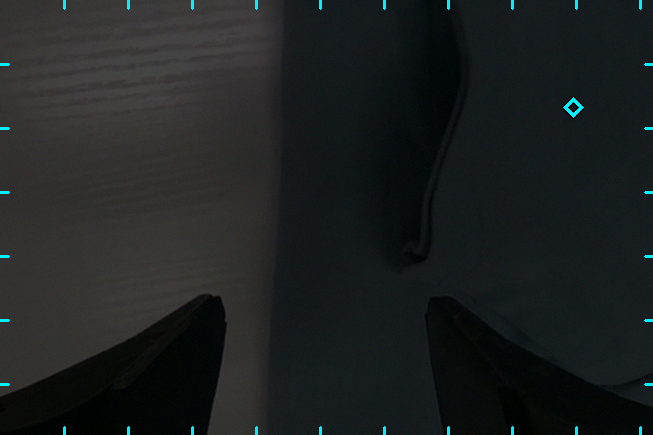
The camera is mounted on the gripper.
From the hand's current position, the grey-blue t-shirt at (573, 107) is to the right.
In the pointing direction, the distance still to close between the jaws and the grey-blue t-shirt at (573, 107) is seventy-six millimetres.
